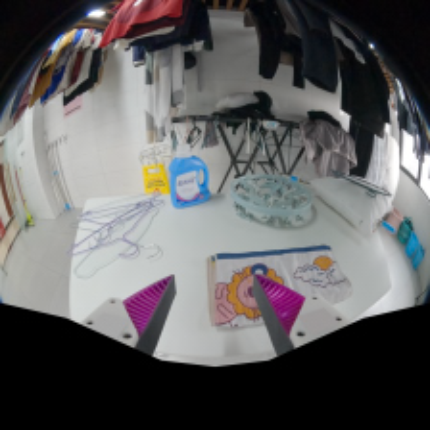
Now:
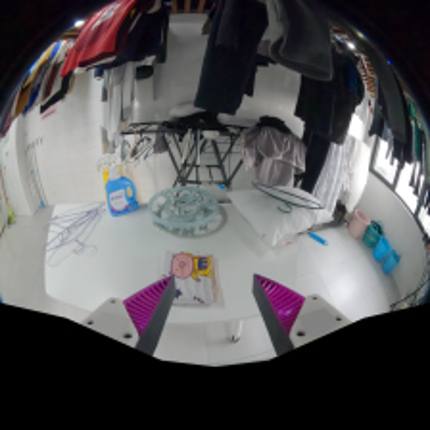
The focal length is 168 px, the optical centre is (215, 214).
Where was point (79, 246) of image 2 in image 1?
[130, 248]
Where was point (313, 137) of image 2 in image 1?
[360, 131]
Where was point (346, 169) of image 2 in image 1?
[384, 165]
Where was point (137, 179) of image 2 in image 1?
hidden
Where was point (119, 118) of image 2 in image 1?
[169, 102]
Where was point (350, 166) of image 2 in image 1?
[386, 161]
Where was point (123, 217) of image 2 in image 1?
[193, 209]
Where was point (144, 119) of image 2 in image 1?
[190, 112]
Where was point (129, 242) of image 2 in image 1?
[213, 238]
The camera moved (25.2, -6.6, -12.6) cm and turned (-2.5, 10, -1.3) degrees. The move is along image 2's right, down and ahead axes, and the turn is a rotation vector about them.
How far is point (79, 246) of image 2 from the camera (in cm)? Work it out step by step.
Same point in image 1: (130, 248)
Lens distortion: too large to triangulate
Depth by eye ~ 52.3 cm
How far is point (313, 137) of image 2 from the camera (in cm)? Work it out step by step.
Same point in image 1: (360, 131)
Lens distortion: too large to triangulate
Depth by eye ~ 119.4 cm
